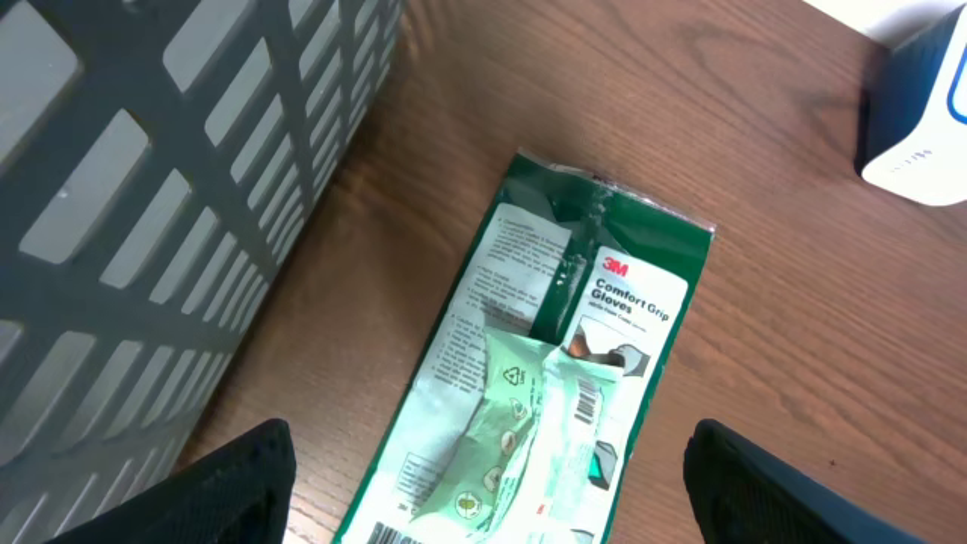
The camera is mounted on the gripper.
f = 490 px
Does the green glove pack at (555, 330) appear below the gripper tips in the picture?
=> no
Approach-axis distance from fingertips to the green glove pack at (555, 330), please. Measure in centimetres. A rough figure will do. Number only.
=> 17
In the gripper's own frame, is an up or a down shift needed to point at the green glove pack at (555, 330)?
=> down
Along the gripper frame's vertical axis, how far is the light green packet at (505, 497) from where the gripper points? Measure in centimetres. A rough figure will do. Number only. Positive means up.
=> -12
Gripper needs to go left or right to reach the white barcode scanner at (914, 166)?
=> right
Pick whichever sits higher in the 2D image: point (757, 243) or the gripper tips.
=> point (757, 243)
